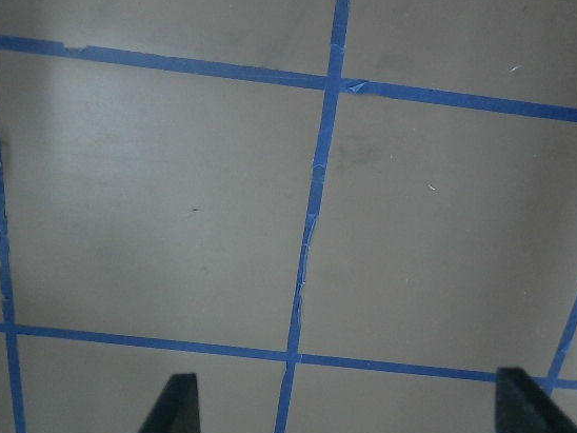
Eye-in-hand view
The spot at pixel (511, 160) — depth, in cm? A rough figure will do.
36cm.
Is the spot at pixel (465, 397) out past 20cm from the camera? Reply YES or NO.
YES.
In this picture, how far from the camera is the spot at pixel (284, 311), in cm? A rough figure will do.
42cm.
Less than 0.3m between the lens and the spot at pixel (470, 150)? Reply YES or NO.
NO.
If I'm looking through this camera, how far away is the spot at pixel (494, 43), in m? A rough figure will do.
0.33m.
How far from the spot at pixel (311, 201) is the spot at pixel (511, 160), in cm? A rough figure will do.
15cm.
